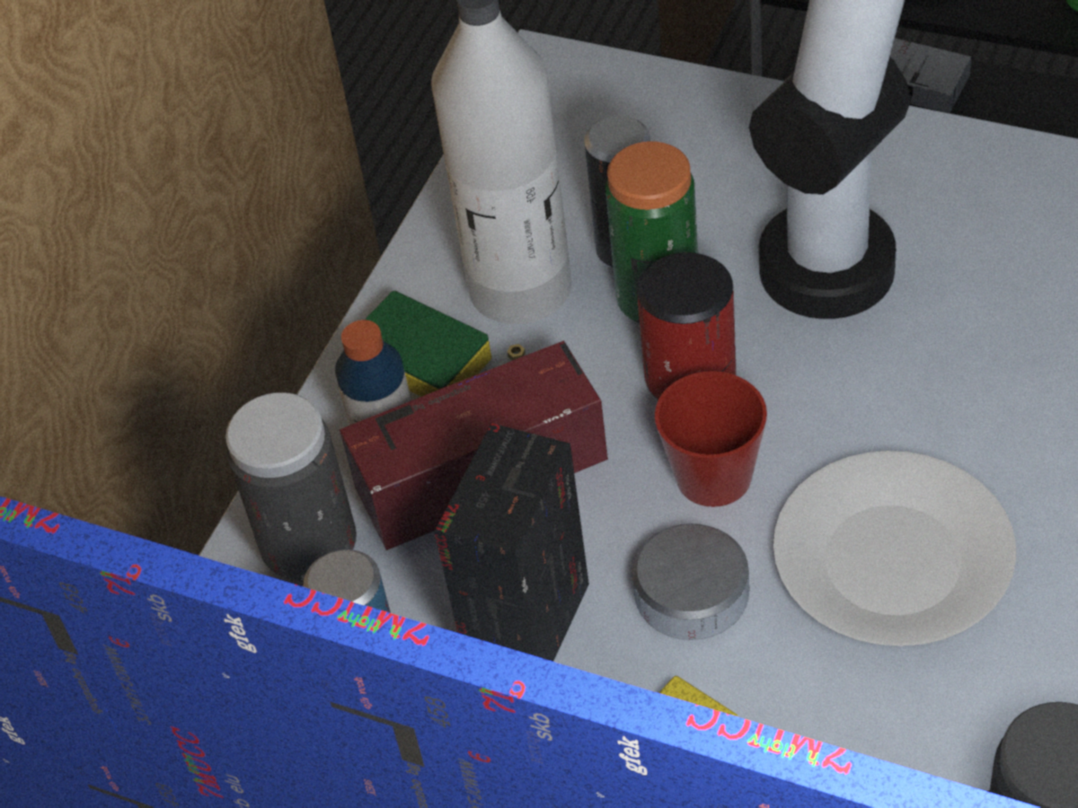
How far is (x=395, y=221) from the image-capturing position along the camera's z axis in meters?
2.97

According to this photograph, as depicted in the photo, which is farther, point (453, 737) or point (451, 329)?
point (451, 329)

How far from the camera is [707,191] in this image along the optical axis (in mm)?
1788

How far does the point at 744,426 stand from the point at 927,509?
0.496ft

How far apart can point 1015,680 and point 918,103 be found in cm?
168.1

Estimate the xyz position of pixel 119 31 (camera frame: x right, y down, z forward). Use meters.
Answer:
(-0.350, -0.310, 1.712)

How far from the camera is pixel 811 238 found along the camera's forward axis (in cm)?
164.1

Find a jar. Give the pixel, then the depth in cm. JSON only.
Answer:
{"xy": [289, 482], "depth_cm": 146.6}

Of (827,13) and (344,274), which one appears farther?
(344,274)

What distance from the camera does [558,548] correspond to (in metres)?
1.44

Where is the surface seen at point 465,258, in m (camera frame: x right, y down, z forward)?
(-0.060, -0.119, 1.681)

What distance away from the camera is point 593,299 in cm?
171.9

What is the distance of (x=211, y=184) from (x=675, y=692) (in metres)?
0.75

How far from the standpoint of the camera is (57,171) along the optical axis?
5.503 feet

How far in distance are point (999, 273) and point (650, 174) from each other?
0.32 meters

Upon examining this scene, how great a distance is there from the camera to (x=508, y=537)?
4.455 ft

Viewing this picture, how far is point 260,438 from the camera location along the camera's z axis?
1.47 m

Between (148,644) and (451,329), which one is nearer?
(148,644)
